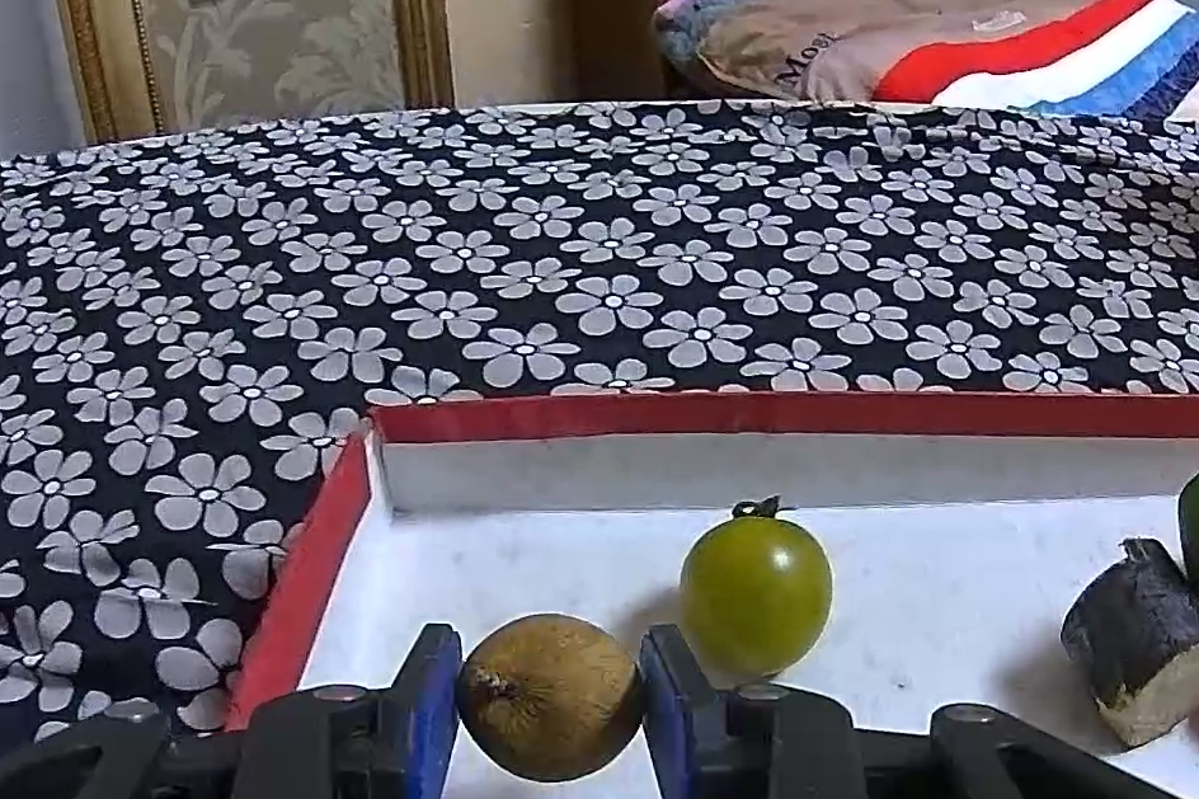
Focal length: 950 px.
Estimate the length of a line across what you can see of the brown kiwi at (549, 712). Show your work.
True size ≈ 2.7 cm
Opposite edges: (549, 614), (549, 783)
Size in pixels = 783 − 614 = 169 px
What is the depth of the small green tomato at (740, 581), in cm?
21.4
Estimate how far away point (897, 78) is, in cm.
89.8
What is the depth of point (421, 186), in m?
0.452
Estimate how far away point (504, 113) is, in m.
0.538
